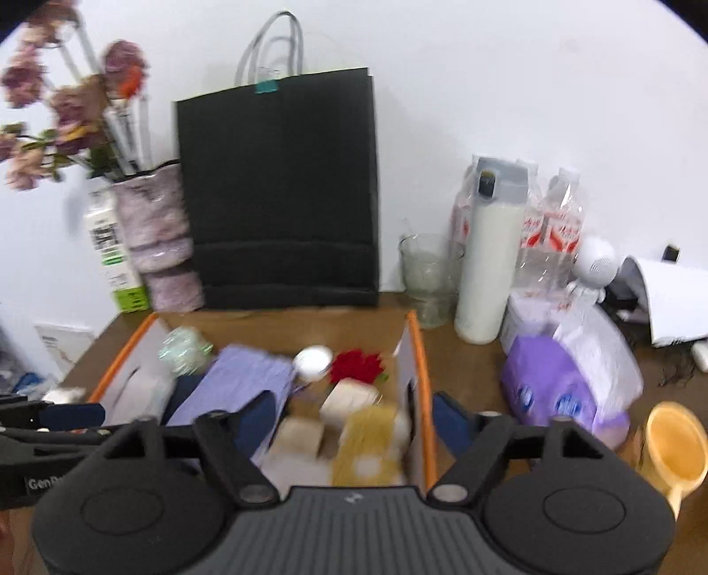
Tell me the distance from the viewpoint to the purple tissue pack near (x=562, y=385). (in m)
0.253 meters
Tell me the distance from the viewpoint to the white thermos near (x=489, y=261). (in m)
0.346 meters
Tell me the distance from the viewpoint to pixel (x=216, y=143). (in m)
0.324 meters
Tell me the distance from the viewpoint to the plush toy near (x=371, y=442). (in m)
0.235 meters
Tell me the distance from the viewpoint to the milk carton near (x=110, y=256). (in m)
0.439 meters
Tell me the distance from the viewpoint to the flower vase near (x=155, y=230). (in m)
0.386 meters
